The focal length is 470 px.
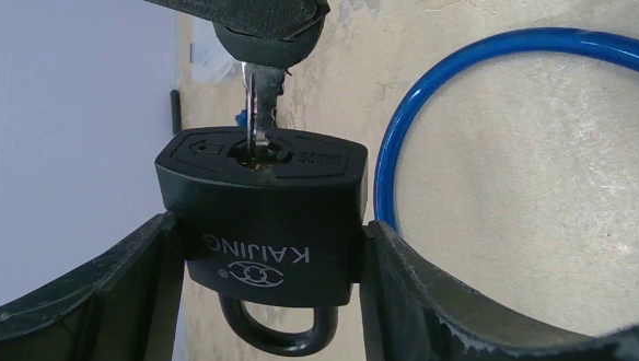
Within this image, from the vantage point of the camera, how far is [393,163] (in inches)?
12.81

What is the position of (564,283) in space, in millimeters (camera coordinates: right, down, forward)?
(116, 49, 232)

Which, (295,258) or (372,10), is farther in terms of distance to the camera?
(372,10)

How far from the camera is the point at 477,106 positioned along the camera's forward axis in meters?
0.275

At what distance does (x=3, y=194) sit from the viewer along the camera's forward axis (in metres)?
0.575

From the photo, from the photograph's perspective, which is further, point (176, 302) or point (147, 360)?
point (176, 302)

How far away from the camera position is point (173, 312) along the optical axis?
0.406 feet

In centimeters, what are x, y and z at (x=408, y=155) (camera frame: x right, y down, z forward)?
(5.9, -1.7, 31.8)

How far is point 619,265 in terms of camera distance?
21.3 cm

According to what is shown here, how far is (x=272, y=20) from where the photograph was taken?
0.321 ft

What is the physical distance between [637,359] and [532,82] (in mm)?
238

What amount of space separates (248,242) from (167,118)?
0.646m

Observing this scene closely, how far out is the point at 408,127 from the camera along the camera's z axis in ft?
1.045

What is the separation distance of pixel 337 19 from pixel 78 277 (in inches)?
13.45

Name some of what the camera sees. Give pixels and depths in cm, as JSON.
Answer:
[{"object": "mottled beige counter", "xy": [538, 214], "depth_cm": 24.3}, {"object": "tiny black-headed metal key", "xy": [263, 112], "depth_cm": 12.6}]

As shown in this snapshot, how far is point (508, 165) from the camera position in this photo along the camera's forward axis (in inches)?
10.16

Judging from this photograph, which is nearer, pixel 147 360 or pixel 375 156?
pixel 147 360

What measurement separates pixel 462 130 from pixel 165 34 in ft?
2.047
